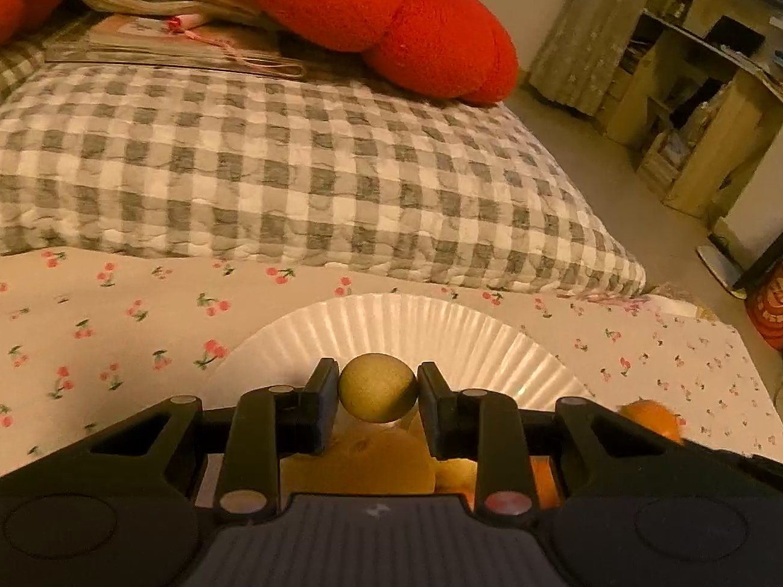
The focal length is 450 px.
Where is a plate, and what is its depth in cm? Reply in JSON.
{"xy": [479, 352], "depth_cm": 23.3}
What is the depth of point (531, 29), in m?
1.94
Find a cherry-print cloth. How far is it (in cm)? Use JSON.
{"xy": [29, 352], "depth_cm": 18.7}
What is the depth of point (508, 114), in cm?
46.9
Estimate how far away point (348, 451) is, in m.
0.16
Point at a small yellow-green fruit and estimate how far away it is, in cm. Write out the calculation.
Pixel: (378, 387)
Edge pixels: (378, 353), (378, 423)
Span in pixels = 423 - 353 = 70 px
Physical span ≈ 2.3 cm
Distance from the camera = focal length · physical span / span in pixels = 450 · 2.3 / 70 = 14.8 cm
